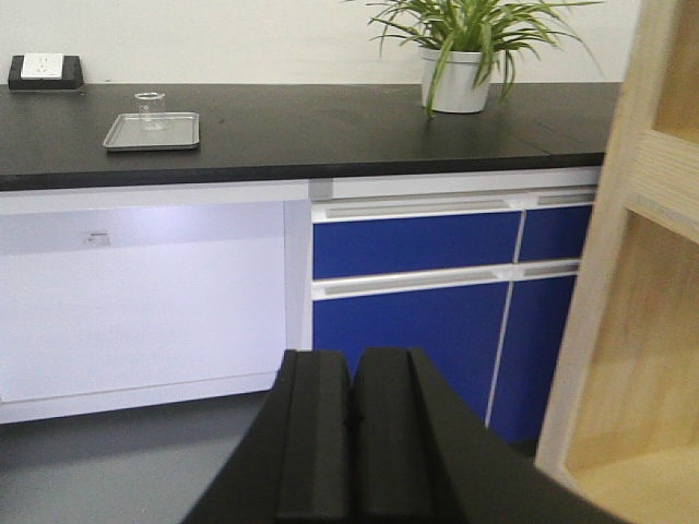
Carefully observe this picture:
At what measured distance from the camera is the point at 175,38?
4.567 ft

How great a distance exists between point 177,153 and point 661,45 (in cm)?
74.3

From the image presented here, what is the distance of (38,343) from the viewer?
1.260 meters

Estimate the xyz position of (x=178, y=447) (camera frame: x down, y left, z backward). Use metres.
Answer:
(0.487, 0.406, -1.305)

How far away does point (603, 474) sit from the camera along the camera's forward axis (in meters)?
1.165

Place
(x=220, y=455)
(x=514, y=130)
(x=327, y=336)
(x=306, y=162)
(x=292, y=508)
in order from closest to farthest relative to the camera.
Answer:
(x=292, y=508)
(x=306, y=162)
(x=327, y=336)
(x=514, y=130)
(x=220, y=455)

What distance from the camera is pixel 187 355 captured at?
53.72 inches

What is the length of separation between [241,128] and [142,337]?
1.989ft

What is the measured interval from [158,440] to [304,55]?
3.476 ft

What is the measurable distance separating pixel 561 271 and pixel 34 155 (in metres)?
0.948

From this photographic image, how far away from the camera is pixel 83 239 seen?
1.187 m

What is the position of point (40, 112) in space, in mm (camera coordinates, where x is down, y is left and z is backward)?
(-258, 604, -1075)

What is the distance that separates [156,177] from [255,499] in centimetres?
79.7

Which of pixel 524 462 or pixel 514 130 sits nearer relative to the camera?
pixel 524 462

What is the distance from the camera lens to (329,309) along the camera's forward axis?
0.983 m

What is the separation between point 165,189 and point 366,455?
0.798 m

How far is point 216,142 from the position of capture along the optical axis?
93.7 cm

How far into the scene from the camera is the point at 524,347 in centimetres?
113.0

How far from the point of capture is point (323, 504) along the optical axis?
6.8cm

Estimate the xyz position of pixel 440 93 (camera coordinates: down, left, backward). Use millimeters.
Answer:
(-332, -203, -1196)

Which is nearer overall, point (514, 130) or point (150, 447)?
point (514, 130)

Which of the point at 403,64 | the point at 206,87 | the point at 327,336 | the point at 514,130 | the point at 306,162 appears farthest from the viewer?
the point at 403,64

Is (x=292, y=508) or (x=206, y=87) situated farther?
(x=206, y=87)
